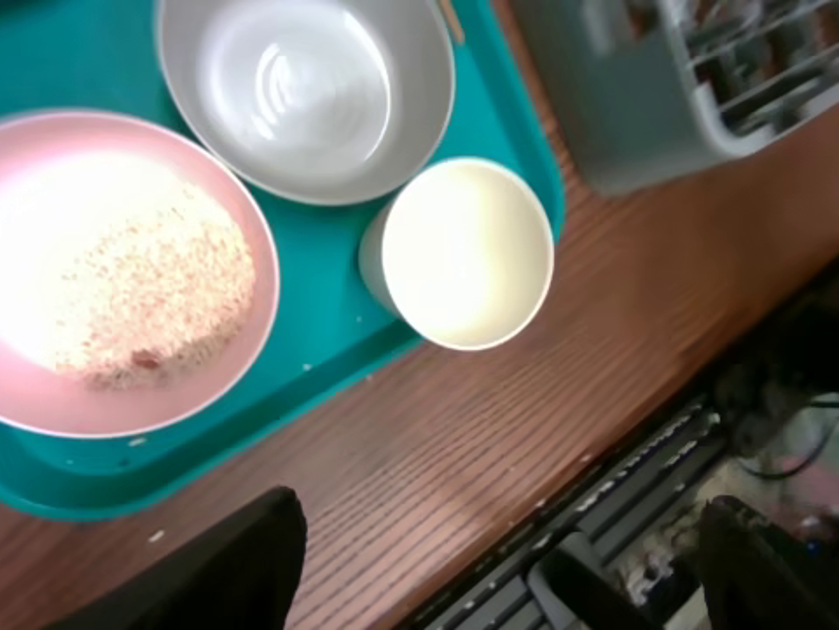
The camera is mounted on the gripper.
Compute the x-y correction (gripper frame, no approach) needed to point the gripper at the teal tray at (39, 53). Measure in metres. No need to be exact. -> left: 0.19m and up: 0.07m
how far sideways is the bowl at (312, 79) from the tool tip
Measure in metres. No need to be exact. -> left: 0.09m
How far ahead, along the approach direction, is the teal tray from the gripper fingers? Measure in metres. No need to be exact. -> 0.18m
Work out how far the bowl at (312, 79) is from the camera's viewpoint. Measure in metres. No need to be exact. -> 0.27m
